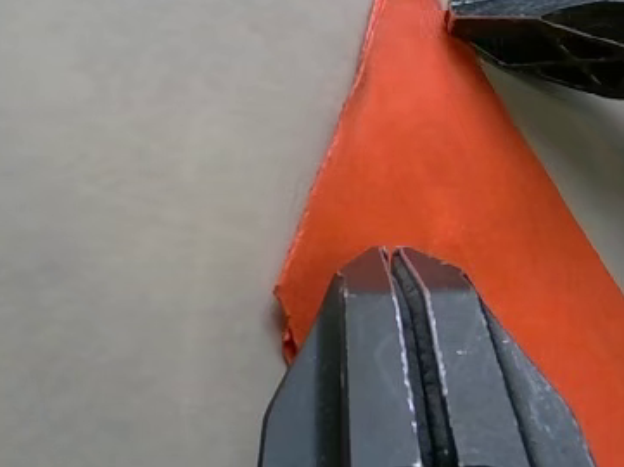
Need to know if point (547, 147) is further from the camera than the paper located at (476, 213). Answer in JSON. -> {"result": true}
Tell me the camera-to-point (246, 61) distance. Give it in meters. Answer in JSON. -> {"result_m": 0.120}
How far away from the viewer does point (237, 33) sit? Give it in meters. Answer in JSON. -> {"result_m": 0.122}
